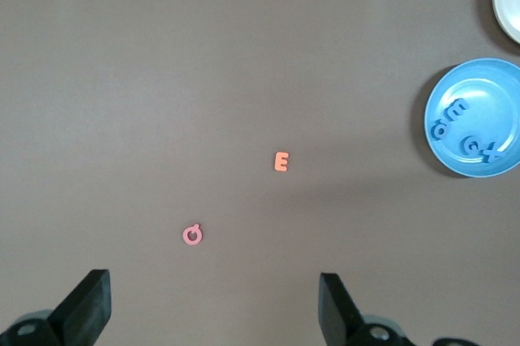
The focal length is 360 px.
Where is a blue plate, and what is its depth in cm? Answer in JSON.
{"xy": [476, 115], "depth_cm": 60.4}
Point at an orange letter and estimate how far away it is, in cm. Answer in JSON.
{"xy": [281, 166], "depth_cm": 61.2}
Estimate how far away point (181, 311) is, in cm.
64.1
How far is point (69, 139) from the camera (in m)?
0.614
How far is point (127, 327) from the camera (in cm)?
64.4
